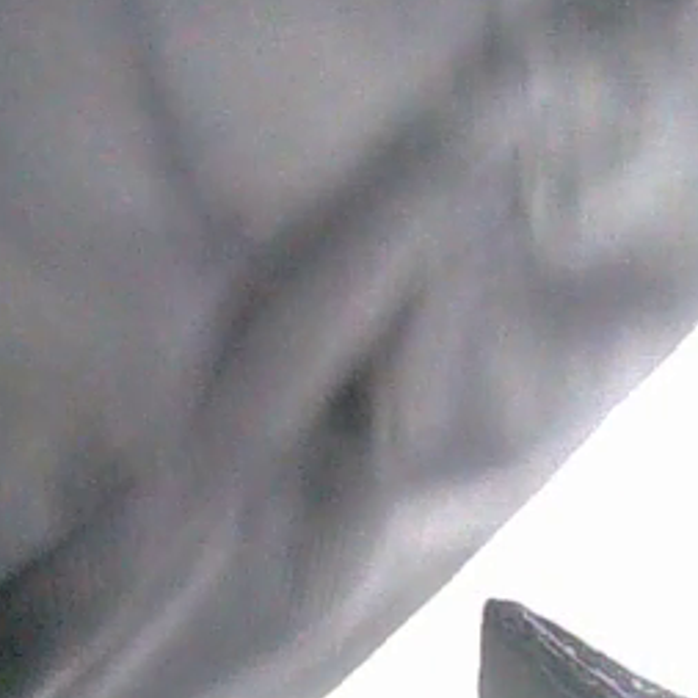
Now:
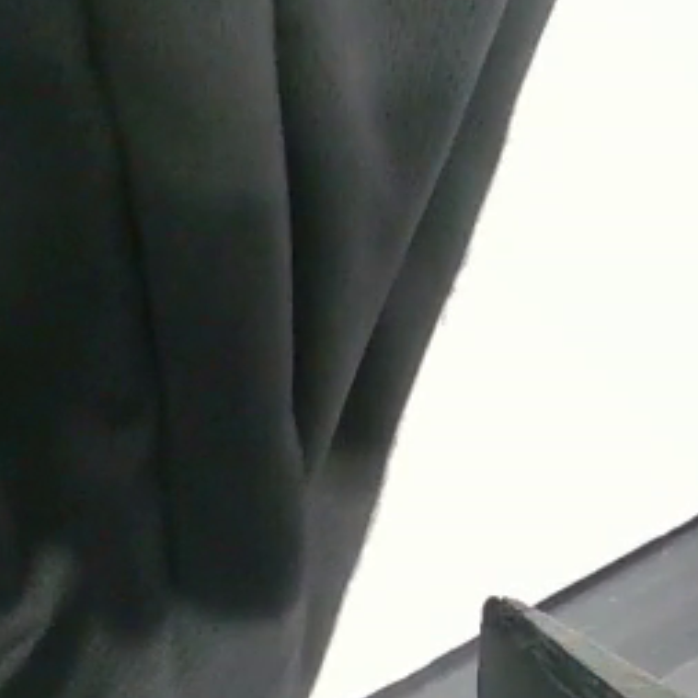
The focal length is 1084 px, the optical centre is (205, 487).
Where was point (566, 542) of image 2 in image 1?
out of view
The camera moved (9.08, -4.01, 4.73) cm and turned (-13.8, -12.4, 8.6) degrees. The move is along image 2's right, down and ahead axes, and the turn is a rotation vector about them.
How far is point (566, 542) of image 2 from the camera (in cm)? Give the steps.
Same point in image 1: out of view, so can't triangulate
Depth ≈ 25.3 cm
